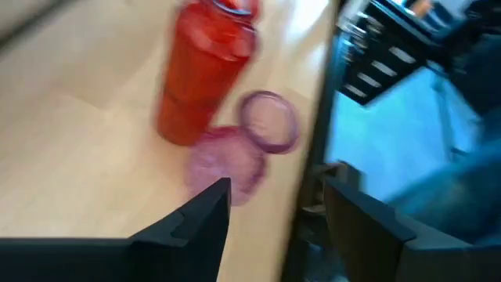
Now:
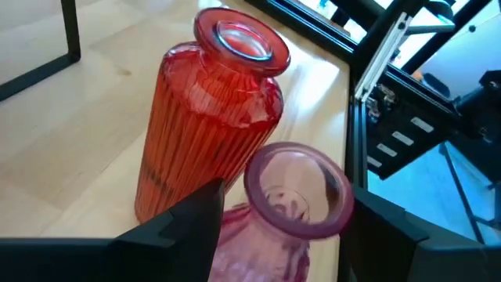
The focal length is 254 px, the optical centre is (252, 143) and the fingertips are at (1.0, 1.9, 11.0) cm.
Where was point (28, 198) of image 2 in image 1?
[76, 100]
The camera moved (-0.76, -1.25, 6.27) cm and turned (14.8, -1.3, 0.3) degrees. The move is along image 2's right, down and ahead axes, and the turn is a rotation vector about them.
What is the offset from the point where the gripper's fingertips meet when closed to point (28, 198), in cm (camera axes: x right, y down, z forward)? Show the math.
In image 1: (76, 100)
Lens distortion: small
With the camera's turn undone = (76, 100) rotated by (-14.8, 1.3, -0.3) degrees = (86, 167)
Parallax in x = 86 - 28 = 58 px
Pixels from centre = 86 - 252 = -166 px
Depth = (focal length * move right - pixels from centre * move ahead) / parallax = (254 * (-0.76) - (-166) * 6.27) / 58 = (-193.04 - (-1040.82)) / 58 = 847.78 / 58 = 14.6 cm
Right of the camera ≈ -13.1 cm
Down from the camera ≈ 3.2 cm
Offset = (right, down, depth) - fingertips = (-13.1, 3.2, 14.6) - (1.0, 1.9, 11.0) = (-14.1, 1.3, 3.6) cm
Between the fingers? no
